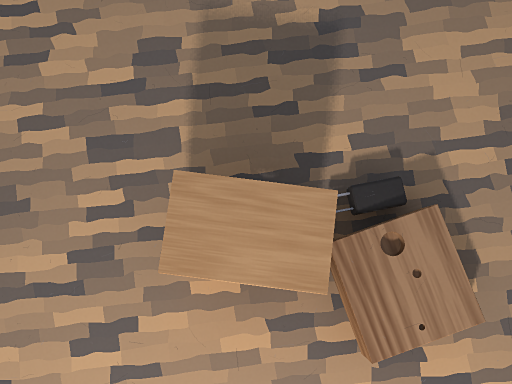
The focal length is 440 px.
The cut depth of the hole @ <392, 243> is 1 cm.
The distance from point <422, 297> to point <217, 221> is 17 cm.
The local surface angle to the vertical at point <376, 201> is 88°.
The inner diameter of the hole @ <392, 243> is 2 cm.
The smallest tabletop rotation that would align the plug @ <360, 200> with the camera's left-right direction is 11°.
